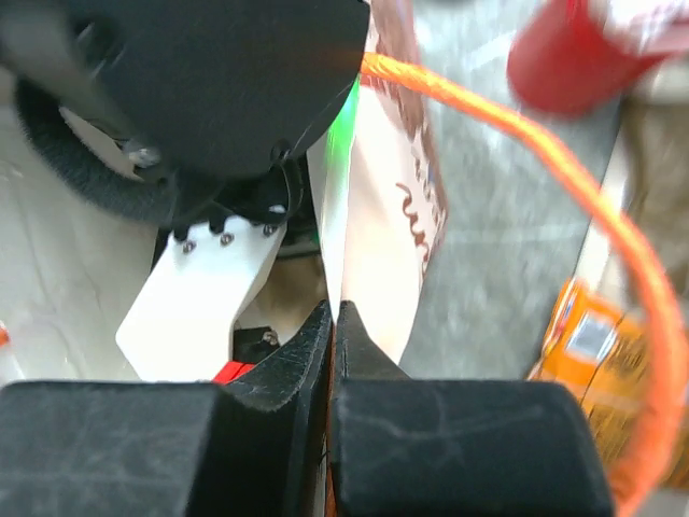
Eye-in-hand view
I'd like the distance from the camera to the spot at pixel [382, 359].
Looks like 3.6 inches.
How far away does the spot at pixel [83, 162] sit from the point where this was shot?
It's about 4.2 inches away.
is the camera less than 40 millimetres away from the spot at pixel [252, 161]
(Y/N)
N
